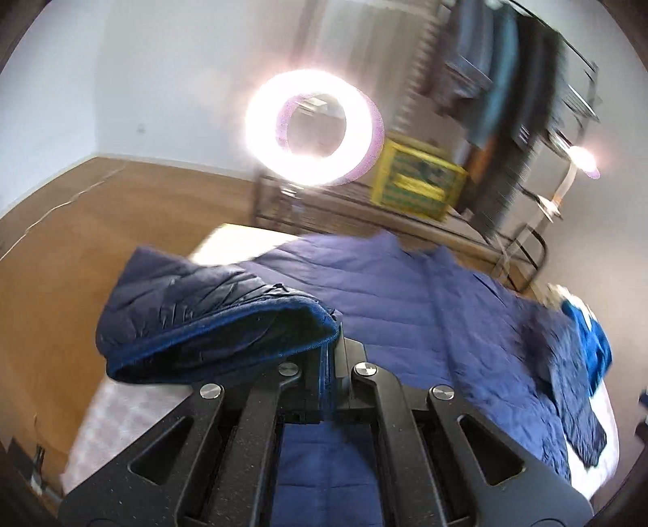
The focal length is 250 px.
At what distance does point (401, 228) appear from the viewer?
52.96 inches

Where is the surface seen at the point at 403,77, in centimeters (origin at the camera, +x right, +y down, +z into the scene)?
(30.4, -69.8, 74.7)

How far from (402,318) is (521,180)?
2.519 feet

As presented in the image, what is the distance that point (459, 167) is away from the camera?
0.861 m

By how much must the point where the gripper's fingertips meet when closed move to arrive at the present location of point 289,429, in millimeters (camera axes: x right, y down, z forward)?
(-38, 150, 89)

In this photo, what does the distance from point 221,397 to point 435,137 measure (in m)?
1.203

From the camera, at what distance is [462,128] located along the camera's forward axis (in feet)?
3.089

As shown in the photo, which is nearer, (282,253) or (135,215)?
(282,253)

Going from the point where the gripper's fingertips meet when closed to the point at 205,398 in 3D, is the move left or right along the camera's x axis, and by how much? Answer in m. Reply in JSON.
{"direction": "left", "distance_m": 0.037}

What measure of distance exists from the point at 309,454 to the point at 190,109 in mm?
1851

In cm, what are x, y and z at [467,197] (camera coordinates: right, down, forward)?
(62.2, -26.2, 94.3)

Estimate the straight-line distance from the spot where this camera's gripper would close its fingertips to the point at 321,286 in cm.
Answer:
29.9

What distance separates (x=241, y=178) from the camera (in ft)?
5.029

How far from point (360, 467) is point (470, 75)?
3.014 feet

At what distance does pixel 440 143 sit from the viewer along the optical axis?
0.974 meters

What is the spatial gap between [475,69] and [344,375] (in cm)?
84.4

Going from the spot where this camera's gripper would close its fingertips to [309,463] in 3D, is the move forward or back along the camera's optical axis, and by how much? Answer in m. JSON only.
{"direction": "forward", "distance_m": 0.065}

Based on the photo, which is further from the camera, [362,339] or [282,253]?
[282,253]

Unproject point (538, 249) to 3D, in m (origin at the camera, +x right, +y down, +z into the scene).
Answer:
(1.208, -0.045, 1.025)

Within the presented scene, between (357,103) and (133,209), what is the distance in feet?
4.041

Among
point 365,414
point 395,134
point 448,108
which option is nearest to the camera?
point 365,414

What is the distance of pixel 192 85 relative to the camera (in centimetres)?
117.8

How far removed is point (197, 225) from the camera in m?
1.047

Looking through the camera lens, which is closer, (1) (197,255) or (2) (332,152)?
(1) (197,255)

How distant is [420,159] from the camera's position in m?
0.868

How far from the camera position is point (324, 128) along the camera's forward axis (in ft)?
1.698

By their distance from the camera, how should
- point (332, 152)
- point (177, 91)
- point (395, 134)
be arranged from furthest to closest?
1. point (177, 91)
2. point (395, 134)
3. point (332, 152)
